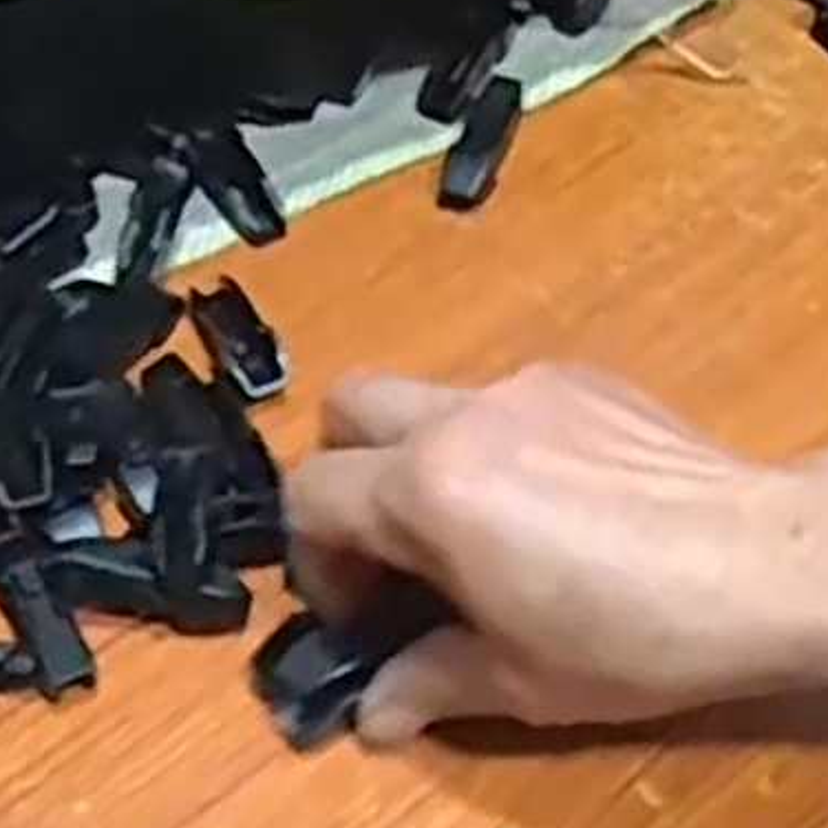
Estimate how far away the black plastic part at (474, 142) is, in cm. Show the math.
Opposite edges: (508, 77), (454, 209)
Actual span: about 4.8 cm
Span in pixels = sqrt((508 - 454)^2 + (209 - 77)^2) = 143 px
Focal length: about 1630 px
Distance = focal length * actual span / span in pixels = 1630 * 4.8 / 143 = 54.7 cm
